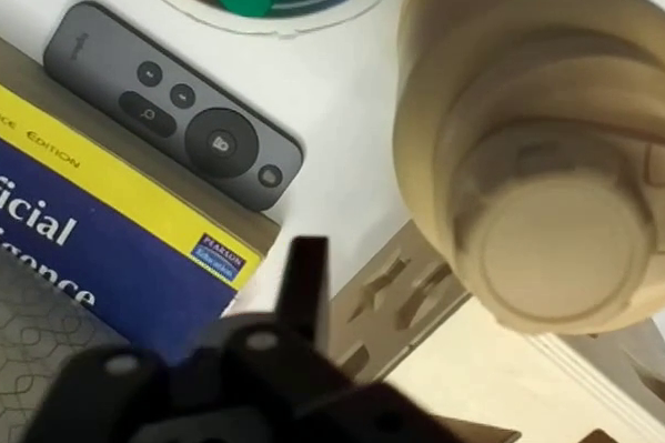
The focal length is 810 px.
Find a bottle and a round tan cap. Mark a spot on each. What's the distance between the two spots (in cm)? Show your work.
Bottle: at (582, 187), depth ≈ 15.9 cm
Round tan cap: at (553, 228), depth ≈ 16.2 cm
Gap across the image ≈ 1.0 cm
Depth gap = 16.2 − 15.9 = 0.3 cm
Total distance = √(gap across the image² + depth gap²) = √(1.0² + 0.3²) = 1.0 cm
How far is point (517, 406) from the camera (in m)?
0.330
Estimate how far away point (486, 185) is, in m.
0.164
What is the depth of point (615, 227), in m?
0.161
